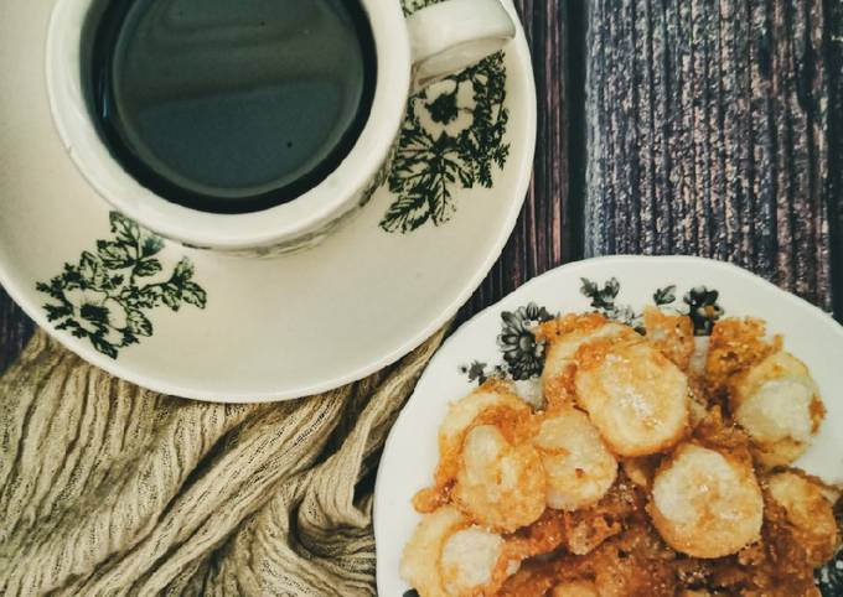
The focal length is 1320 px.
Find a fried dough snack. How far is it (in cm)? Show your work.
Location: (777, 408)
Edge pixels: (772, 353), (782, 465)
Size in the image = √((782 − 772)² + (465 − 353)²) = 112 px
Actual size ≈ 2.9 cm
Depth = focal length × actual size ÷ size in the image = 1320 × 2.9 ÷ 112 = 34.2 cm
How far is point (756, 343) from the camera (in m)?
0.346
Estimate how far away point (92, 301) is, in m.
0.311
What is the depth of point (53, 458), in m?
0.362
